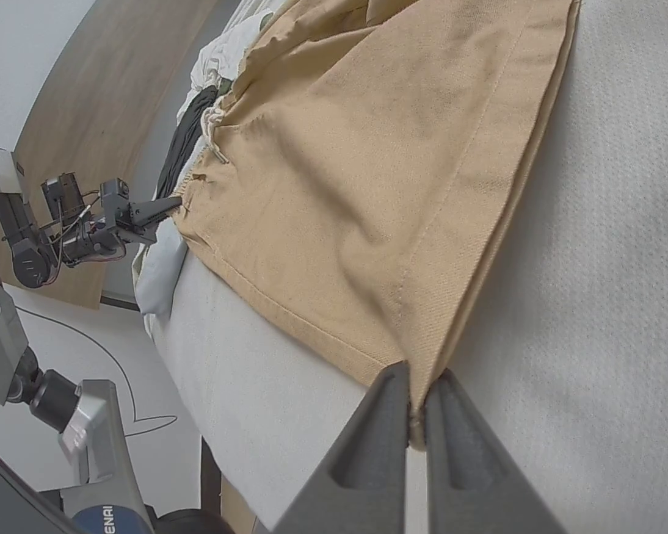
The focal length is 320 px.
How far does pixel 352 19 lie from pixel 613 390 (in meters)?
0.271

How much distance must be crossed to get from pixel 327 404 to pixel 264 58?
0.302 metres

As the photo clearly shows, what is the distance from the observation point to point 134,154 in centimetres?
91.5

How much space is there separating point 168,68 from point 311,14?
99.0cm

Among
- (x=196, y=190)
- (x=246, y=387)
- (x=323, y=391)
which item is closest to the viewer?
(x=323, y=391)

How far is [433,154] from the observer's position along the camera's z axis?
0.124 m

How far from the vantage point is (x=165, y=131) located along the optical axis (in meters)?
0.971

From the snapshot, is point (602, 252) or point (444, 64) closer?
point (602, 252)

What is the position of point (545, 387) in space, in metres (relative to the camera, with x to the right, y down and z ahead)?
(0.065, 0.043, 0.087)

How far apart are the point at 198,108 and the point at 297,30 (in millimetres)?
407

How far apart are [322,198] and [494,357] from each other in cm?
12.7

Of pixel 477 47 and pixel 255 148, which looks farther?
pixel 255 148

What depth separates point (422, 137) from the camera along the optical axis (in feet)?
0.428

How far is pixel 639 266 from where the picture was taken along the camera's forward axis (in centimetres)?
6.6

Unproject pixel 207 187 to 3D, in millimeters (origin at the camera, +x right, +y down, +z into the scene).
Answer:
(-161, -94, 390)

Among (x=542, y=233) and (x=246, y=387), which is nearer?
(x=542, y=233)

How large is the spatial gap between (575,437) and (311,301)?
0.139m

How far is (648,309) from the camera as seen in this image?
0.207ft

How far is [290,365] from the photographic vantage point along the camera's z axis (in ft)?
0.692

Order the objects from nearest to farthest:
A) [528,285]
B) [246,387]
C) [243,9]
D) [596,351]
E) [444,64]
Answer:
[596,351] → [528,285] → [444,64] → [246,387] → [243,9]

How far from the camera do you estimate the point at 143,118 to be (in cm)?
91.0

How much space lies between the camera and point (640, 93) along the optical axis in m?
0.063

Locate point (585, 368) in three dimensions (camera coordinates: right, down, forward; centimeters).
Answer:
(7.4, 3.5, 7.7)
